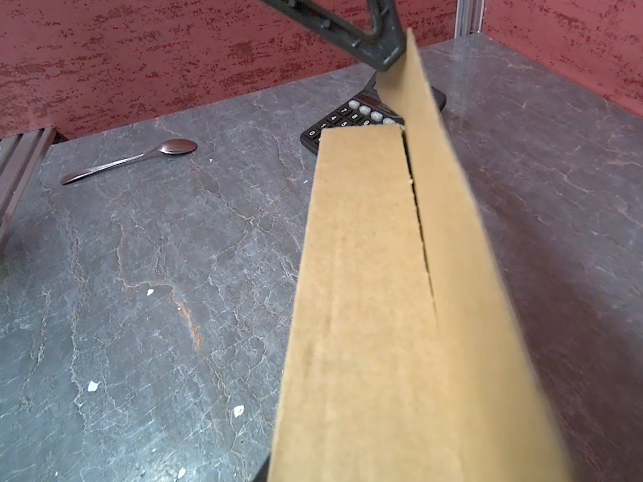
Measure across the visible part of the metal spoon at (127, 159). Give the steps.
Actual span ~ 16.2 cm
Edge pixels: (65, 175), (195, 142)
Span in pixels = sqrt((195 - 65)**2 + (175 - 142)**2) = 134 px
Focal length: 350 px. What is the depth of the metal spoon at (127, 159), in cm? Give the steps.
Distance = focal length * actual span / span in pixels = 350 * 16.2 / 134 = 42.3 cm
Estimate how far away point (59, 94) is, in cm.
51.5
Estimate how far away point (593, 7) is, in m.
0.450
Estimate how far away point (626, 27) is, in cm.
42.1
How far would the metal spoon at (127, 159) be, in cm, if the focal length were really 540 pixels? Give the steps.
Distance = focal length * actual span / span in pixels = 540 * 16.2 / 134 = 65.3 cm
